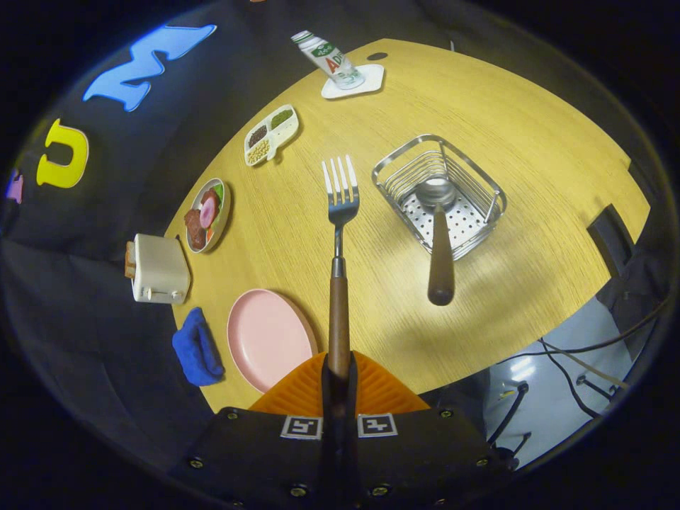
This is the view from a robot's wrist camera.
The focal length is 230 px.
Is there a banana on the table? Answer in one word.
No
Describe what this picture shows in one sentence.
A gripper holds a fork with a brown handle over a light wooden table set with a pink plate, a wire basket holding a utensil, dishes of food, a bottle, a toaster and a blue cloth, with colourful letters on a dark backdrop.
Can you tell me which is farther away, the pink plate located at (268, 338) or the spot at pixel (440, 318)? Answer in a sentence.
Of the pink plate located at (268, 338) and the spot at pixel (440, 318), the one with the larger depth is the pink plate located at (268, 338).
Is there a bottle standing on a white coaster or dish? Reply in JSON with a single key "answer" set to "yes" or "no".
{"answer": "yes"}
